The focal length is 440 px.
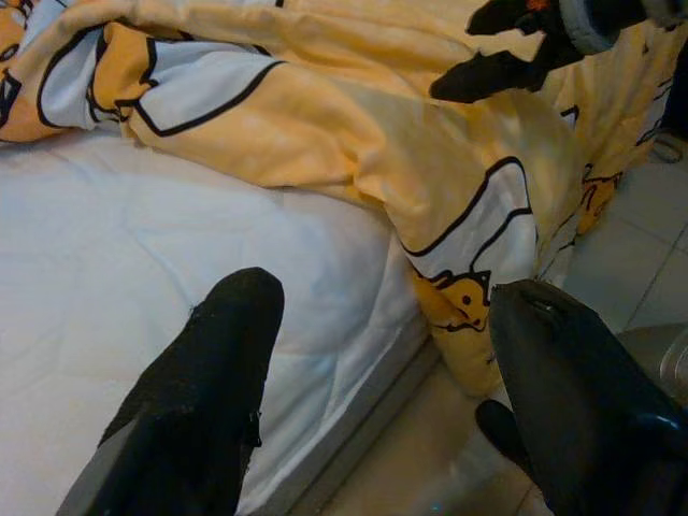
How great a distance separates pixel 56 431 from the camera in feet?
0.89

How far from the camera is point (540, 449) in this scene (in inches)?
3.05

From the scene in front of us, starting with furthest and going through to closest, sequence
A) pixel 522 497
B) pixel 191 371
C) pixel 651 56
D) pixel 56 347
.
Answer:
pixel 522 497, pixel 651 56, pixel 56 347, pixel 191 371

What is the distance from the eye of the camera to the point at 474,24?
328 millimetres

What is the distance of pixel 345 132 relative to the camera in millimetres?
313

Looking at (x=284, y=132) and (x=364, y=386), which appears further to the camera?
(x=364, y=386)

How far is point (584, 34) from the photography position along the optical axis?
0.853 feet

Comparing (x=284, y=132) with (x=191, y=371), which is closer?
(x=191, y=371)

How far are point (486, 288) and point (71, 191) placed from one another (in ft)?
1.17

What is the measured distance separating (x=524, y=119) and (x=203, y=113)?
0.883 ft

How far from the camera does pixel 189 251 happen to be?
1.059 ft

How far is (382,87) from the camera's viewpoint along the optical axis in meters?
0.35

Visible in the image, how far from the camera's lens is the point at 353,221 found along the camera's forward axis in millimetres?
346

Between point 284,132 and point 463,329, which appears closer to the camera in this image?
point 284,132

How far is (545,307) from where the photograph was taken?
8.1cm

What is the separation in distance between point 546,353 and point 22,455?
31.4 centimetres

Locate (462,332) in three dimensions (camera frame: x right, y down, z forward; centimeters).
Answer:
(11.5, 7.3, 44.6)

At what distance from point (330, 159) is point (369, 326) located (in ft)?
0.47

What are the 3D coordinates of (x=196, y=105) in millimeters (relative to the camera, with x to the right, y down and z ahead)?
(-115, -117, 332)

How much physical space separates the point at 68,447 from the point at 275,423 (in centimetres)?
12.9

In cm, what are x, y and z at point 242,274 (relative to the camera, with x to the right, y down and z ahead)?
(-2.3, 0.3, 9.7)

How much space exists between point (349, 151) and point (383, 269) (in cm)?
10.3

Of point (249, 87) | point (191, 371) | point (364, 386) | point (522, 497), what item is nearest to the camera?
point (191, 371)
